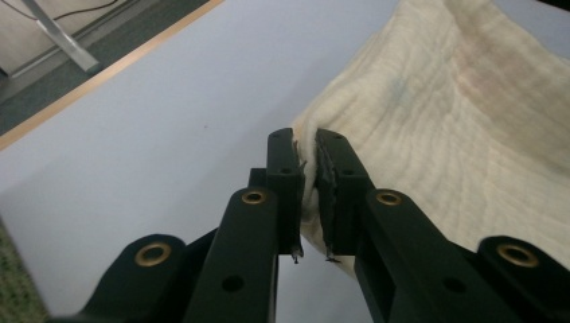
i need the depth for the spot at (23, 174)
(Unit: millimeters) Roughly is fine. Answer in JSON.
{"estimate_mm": 256}
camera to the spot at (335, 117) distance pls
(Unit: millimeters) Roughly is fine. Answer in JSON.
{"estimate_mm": 139}
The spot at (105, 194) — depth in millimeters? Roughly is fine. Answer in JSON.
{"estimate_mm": 243}
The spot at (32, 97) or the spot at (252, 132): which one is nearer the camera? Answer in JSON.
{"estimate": "spot at (252, 132)"}
